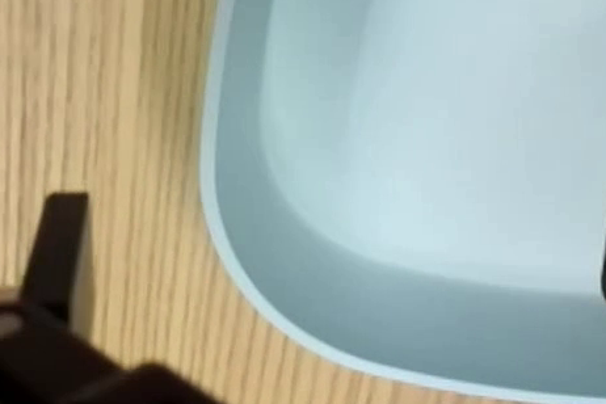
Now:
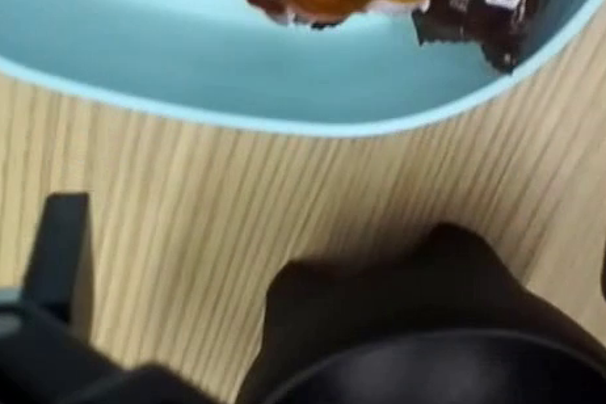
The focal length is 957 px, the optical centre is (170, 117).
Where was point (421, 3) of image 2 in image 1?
out of view
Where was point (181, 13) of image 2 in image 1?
[495, 285]
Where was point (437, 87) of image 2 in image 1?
out of view
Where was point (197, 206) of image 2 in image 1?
out of view
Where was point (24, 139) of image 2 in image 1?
out of view
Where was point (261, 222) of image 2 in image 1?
out of view
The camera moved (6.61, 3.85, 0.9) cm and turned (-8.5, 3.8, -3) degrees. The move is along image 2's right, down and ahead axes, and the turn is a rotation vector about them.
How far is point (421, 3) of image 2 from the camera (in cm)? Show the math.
Same point in image 1: out of view, so can't triangulate
Estimated depth ~ 23.6 cm
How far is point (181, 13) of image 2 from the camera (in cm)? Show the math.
Same point in image 1: (495, 285)
Lens distortion: small
Without the rotation = (495, 285) rotated by (8.5, -3.8, 3) degrees = (416, 154)
Parallax in x = 416 - 181 = 235 px
Pixels from centre = 416 - 170 = 246 px
Depth = (focal length * move right - pixels from centre * move ahead) / parallax = (957 * 6.61 - 246 * 0.9) / 235 = (6325.77 - 221.4) / 235 = 6104.37 / 235 = 26.0 cm
